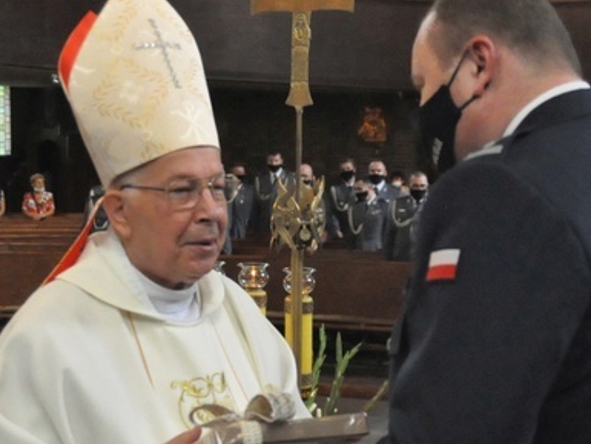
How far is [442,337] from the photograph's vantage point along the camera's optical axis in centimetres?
142

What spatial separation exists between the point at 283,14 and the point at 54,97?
4.64 metres

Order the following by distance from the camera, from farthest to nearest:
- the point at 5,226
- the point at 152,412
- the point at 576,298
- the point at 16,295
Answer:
1. the point at 5,226
2. the point at 16,295
3. the point at 152,412
4. the point at 576,298

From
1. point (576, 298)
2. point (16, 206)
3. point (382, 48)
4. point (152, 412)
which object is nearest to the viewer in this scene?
point (576, 298)

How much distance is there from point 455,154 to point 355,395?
7.04m

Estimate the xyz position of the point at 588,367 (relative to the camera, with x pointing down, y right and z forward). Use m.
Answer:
(0.19, 0.37, 1.45)

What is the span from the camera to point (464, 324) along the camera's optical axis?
1.40 meters

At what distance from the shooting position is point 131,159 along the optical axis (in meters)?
1.95

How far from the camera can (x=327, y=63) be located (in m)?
15.7

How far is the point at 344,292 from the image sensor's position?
30.6ft

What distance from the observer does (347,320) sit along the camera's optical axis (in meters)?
9.22

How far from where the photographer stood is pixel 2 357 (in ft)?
5.93

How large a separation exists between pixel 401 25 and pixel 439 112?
1424 centimetres

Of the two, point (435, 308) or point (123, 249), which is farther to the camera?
point (123, 249)

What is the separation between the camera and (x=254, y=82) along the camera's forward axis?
15.7 m

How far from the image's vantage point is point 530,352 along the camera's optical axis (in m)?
1.39

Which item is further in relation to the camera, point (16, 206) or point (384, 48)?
point (16, 206)

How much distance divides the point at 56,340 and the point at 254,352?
0.44m

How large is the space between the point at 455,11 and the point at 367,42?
46.7ft

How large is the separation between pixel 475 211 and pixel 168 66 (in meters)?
0.78

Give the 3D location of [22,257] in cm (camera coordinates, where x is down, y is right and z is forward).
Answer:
(28, -221, 922)

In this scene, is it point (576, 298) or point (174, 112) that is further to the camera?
point (174, 112)

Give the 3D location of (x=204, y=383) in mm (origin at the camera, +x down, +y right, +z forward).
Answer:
(280, -157, 1981)
